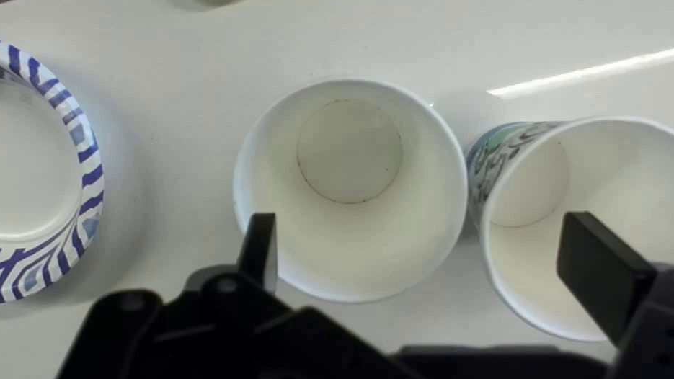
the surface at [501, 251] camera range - 26.3 centimeters
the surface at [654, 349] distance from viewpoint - 9.0 centimeters
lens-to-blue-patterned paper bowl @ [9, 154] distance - 31.3 centimeters
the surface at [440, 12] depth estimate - 28.9 centimeters
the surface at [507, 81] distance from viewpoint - 29.7 centimeters
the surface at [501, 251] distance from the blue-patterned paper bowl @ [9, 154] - 28.7 centimeters
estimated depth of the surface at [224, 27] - 29.5 centimeters
